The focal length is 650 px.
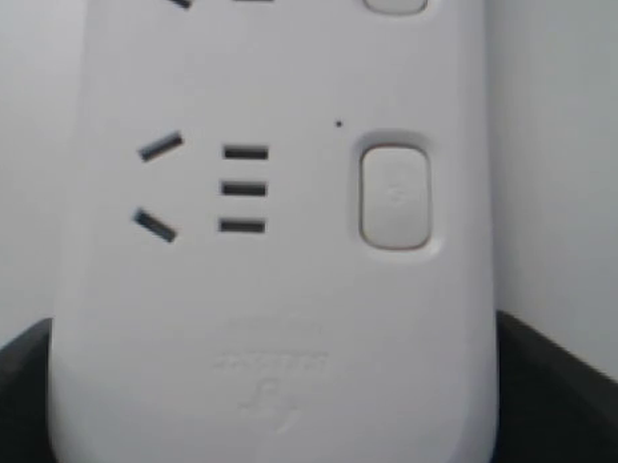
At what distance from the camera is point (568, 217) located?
0.140 m

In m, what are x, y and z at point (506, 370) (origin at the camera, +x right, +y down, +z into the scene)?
(0.032, 0.022, 0.109)

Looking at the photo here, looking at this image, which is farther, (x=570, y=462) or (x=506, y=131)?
(x=506, y=131)

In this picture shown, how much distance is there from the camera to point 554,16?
14.9 centimetres

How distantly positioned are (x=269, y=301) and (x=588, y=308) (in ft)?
0.237

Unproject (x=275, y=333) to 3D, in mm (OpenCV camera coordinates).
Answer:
(-5, 15, 98)

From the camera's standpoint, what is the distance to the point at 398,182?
10.5 cm

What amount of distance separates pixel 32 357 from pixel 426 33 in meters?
0.082

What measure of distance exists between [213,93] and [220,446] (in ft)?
0.181

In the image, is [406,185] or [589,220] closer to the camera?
[406,185]

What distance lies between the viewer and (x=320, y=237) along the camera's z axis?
10.2cm

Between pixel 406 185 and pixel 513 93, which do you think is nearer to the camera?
pixel 406 185

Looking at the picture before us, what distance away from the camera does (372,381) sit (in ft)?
0.321

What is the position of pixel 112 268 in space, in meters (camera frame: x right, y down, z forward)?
(-0.030, 0.006, 0.100)

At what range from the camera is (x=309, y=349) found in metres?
0.098

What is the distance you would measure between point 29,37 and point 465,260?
108 mm

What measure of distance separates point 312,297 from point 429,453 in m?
0.028

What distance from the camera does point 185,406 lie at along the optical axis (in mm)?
96

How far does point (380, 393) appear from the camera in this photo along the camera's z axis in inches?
3.85

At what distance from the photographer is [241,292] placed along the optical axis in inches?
3.92

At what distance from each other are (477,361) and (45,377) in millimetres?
66
